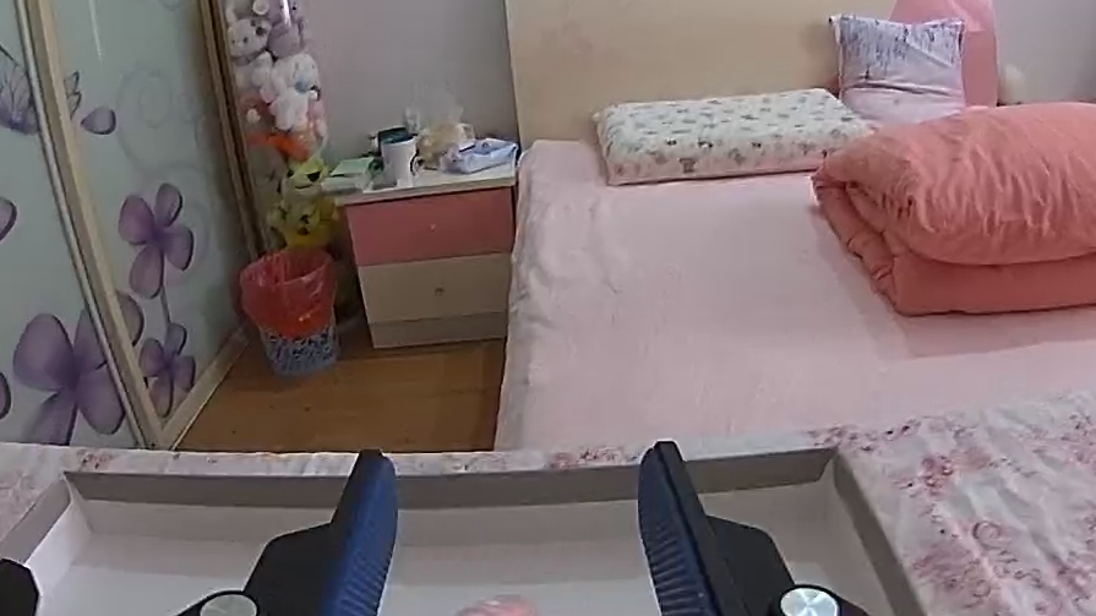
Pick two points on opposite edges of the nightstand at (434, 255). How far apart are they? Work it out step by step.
Actual size ≈ 46.3 cm
Edges: (426, 171), (443, 342)
Size in the image = sqrt((443 - 426)^2 + (342 - 171)^2) = 172 px
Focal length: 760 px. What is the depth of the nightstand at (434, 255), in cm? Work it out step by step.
Depth = focal length * actual size / size in the image = 760 * 46.3 / 172 = 204.6 cm
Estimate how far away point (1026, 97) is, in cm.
195.9
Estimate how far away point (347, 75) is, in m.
2.137
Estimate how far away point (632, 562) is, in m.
0.257
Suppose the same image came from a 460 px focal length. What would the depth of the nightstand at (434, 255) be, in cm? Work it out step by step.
Depth = focal length * actual size / size in the image = 460 * 46.3 / 172 = 123.8 cm
